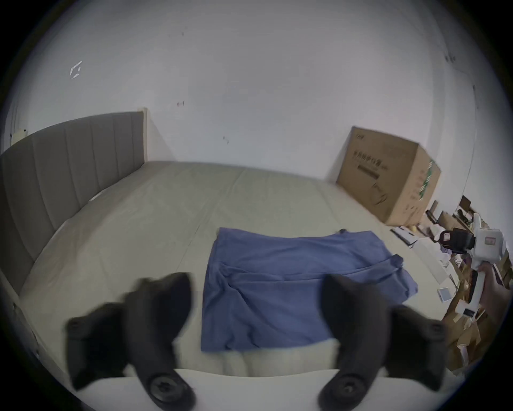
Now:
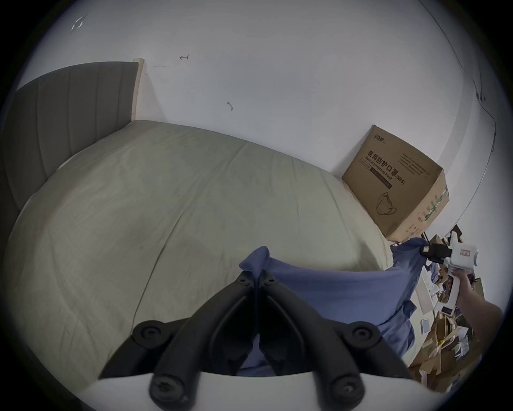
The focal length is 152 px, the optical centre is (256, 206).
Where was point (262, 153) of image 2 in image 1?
[259, 175]
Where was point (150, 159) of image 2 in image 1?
[170, 190]
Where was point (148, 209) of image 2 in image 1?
[176, 221]
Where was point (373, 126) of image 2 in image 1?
[353, 127]
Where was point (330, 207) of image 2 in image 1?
[322, 206]
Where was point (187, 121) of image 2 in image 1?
[192, 158]
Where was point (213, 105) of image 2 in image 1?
[212, 141]
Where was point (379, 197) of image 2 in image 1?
[371, 189]
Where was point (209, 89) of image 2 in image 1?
[206, 128]
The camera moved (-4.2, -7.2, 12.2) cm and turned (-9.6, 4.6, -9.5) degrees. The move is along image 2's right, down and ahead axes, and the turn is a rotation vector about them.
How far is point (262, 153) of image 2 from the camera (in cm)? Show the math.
Same point in image 1: (259, 175)
Lens distortion: small
Without the rotation = (259, 175) rotated by (9.6, -4.6, 9.5) degrees = (254, 147)
Disparity in x = 254 − 262 = -8 px, too small to triangulate
Estimated depth ≈ 73.5 cm
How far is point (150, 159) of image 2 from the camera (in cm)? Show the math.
Same point in image 1: (170, 190)
Lens distortion: too large to triangulate
Estimated depth ≈ 39.4 cm
